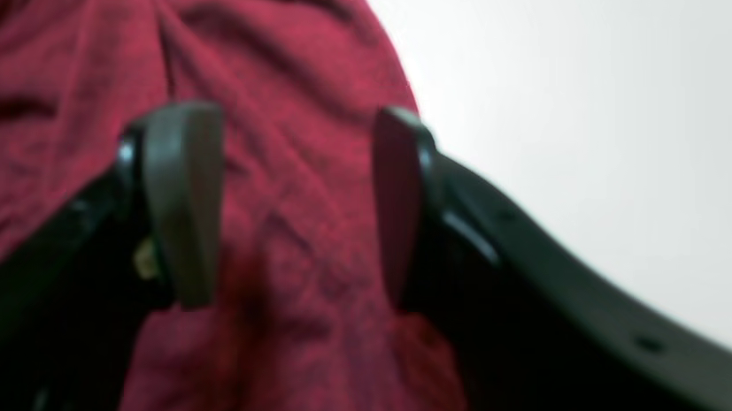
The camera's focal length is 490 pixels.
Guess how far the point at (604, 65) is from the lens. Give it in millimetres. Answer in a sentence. Seen from the camera, the point at (604, 65) lies at a depth of 165 mm.
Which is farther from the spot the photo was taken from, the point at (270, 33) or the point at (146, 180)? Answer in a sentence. Between the point at (270, 33) and the point at (146, 180), the more distant from the lens is the point at (270, 33).
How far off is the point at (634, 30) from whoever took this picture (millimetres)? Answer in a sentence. The image puts the point at (634, 30) at a depth of 169 mm.
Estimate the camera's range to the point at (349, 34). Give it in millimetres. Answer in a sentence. Relative to the camera, the point at (349, 34) sits at a depth of 172 mm.
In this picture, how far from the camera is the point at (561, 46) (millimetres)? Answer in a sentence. Along the camera's viewing axis, the point at (561, 46) is 167 mm out.
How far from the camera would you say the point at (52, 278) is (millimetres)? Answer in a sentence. The distance from the camera to the point at (52, 278) is 62 mm.
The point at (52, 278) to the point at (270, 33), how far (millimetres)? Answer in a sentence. The point at (270, 33) lies at a distance from the point at (52, 278) of about 134 mm.
